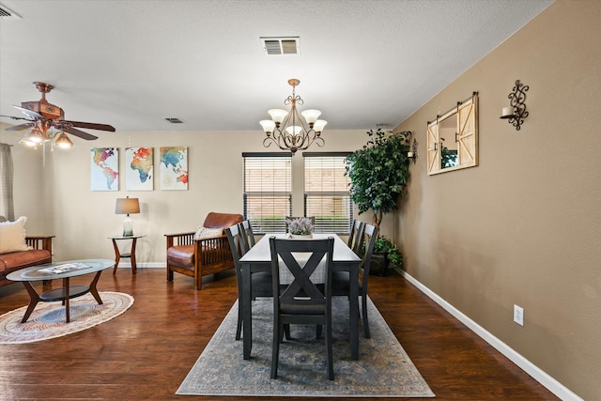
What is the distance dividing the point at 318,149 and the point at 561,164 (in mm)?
3583

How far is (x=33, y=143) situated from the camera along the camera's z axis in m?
2.87

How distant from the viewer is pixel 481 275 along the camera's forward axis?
2521 mm

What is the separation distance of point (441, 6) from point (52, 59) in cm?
312

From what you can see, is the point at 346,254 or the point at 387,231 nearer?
the point at 346,254

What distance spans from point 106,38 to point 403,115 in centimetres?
361

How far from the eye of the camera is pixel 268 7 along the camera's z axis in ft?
5.95

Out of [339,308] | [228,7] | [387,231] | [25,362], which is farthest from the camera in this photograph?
[387,231]

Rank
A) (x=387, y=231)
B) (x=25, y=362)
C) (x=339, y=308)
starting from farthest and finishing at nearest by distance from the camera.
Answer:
1. (x=387, y=231)
2. (x=339, y=308)
3. (x=25, y=362)

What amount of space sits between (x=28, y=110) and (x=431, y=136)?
166 inches

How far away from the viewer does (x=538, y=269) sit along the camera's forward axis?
1912 mm

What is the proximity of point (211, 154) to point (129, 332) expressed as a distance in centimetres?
318

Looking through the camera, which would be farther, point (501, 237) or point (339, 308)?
point (339, 308)

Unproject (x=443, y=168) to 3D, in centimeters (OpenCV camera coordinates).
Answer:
(162, -36, 319)

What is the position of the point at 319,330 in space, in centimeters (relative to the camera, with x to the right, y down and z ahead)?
(17, 112, 245)

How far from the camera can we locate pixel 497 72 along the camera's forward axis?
2.30m

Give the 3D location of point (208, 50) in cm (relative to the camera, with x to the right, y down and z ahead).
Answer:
(-75, -123, 231)

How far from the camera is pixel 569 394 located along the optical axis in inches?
66.4

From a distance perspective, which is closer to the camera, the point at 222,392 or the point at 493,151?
the point at 222,392

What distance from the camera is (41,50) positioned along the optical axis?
7.51ft

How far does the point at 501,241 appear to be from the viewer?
2260 millimetres

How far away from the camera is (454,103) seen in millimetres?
2967

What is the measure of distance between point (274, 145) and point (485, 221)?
3492 millimetres
